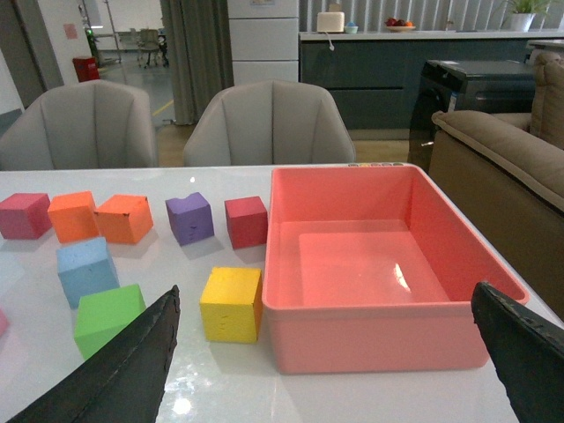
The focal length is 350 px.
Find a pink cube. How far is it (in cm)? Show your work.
Location: (245, 213)
Edges: (244, 198), (250, 245)
Apparent size = sqrt((250 - 244)^2 + (245 - 198)^2) = 47 px
Real size: about 7.8 cm
Distance = focal length * real size / apparent size = 350 * 7.8 / 47 = 58.1 cm
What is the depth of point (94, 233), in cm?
60.7
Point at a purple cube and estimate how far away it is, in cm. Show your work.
Location: (190, 219)
Edges: (185, 198), (196, 240)
Apparent size = sqrt((196 - 185)^2 + (240 - 198)^2) = 43 px
Real size: about 7.2 cm
Distance = focal length * real size / apparent size = 350 * 7.2 / 43 = 58.6 cm
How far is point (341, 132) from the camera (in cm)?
100.3
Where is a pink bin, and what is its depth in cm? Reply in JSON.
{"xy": [376, 264], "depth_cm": 53.1}
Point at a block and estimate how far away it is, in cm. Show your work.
Location: (230, 300)
Edges: (230, 341), (232, 268)
Apparent size = sqrt((232 - 230)^2 + (341 - 268)^2) = 73 px
Real size: about 8.4 cm
Distance = focal length * real size / apparent size = 350 * 8.4 / 73 = 40.3 cm
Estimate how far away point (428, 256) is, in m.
0.530
